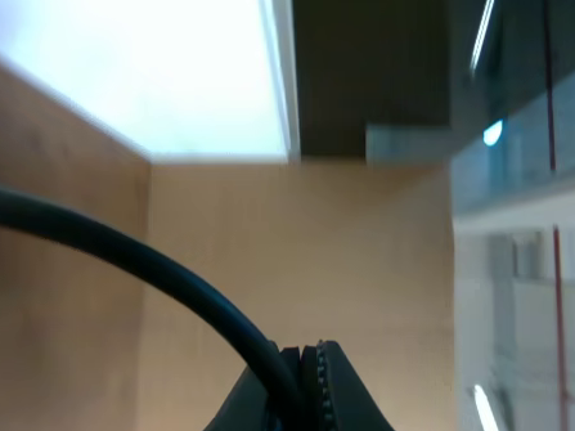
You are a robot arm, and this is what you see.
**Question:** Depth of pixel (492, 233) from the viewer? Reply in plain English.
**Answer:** In camera coordinates, pixel (492, 233) has a depth of 3220mm.

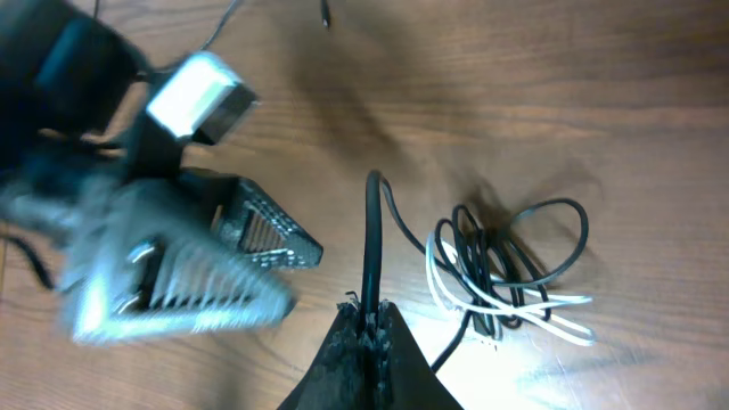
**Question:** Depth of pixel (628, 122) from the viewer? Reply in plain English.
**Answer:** In camera coordinates, pixel (628, 122) has a depth of 310mm.

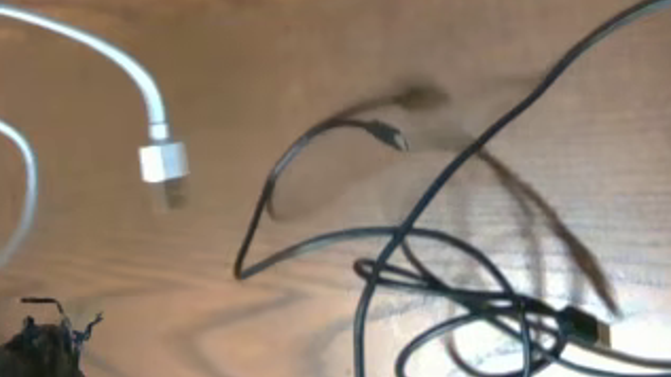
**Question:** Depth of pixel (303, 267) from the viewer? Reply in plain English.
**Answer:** In camera coordinates, pixel (303, 267) has a depth of 433mm.

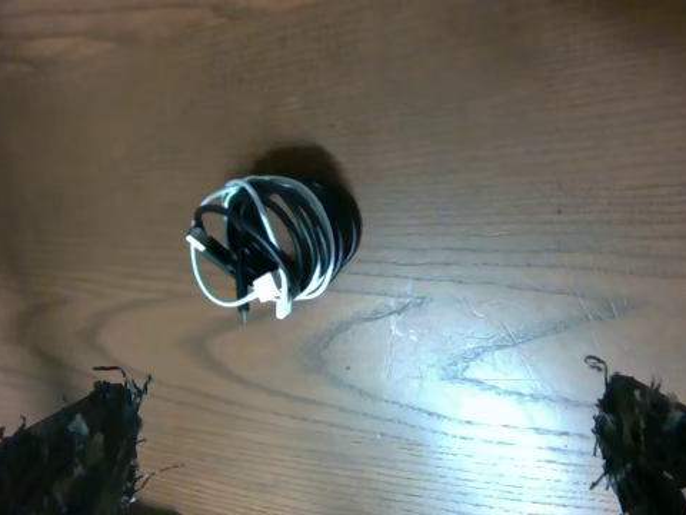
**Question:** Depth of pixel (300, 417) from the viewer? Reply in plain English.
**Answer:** In camera coordinates, pixel (300, 417) has a depth of 333mm.

